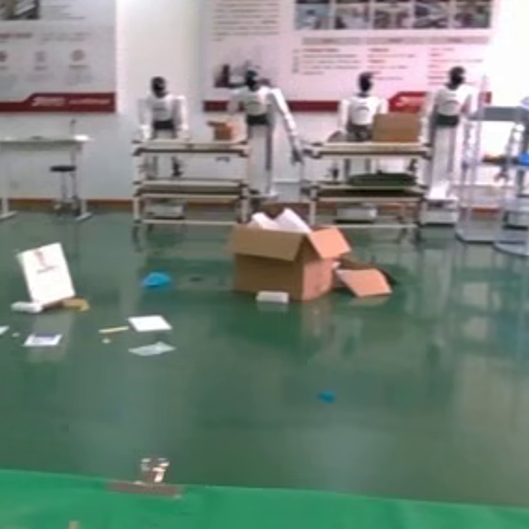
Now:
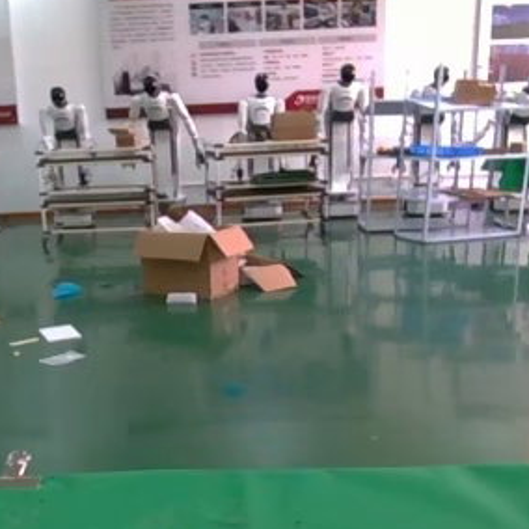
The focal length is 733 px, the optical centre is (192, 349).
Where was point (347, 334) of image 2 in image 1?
[434, 345]
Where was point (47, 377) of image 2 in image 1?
[135, 366]
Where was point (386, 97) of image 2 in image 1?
[495, 103]
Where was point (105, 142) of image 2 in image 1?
[202, 134]
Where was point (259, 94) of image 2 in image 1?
[362, 93]
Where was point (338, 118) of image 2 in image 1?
[442, 122]
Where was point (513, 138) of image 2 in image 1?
out of view
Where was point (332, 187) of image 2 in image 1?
[431, 192]
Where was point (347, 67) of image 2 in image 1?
[456, 70]
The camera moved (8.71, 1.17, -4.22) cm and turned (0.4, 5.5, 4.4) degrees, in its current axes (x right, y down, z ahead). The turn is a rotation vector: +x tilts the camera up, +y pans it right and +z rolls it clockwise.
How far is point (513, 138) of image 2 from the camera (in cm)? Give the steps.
Match in image 1: out of view, so can't triangulate
Depth by eye ≈ 637.3 cm
